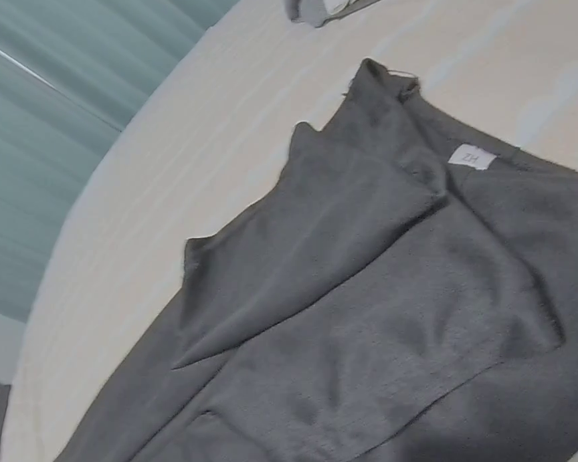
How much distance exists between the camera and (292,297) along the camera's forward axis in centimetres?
15.7

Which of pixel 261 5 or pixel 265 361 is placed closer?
pixel 265 361

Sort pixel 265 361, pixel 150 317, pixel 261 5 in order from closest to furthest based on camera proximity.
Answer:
pixel 265 361 → pixel 150 317 → pixel 261 5

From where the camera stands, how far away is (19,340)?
2041mm

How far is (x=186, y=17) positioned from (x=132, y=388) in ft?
4.870

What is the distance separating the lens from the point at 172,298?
10.57 inches

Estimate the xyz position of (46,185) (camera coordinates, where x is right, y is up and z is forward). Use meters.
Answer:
(-1.220, 0.264, 1.592)

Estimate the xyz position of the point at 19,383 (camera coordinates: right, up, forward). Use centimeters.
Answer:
(-73.9, -36.9, 74.8)

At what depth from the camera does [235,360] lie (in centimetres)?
17.2

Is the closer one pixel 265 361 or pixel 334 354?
pixel 334 354

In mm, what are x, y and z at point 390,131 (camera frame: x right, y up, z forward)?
(51, 52, 172)

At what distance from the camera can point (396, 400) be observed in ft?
0.335

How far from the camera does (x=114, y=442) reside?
0.232 m

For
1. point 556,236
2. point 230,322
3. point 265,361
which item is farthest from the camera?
point 230,322

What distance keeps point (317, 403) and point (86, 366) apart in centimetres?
37.5

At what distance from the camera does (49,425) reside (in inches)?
16.08

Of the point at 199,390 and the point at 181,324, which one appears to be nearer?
the point at 199,390

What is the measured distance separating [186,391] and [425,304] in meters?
0.150

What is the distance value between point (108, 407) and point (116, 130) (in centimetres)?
154.0

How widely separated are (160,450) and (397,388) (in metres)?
0.165

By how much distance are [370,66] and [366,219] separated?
0.121m

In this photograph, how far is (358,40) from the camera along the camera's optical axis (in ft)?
0.950

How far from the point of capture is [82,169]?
1595 millimetres
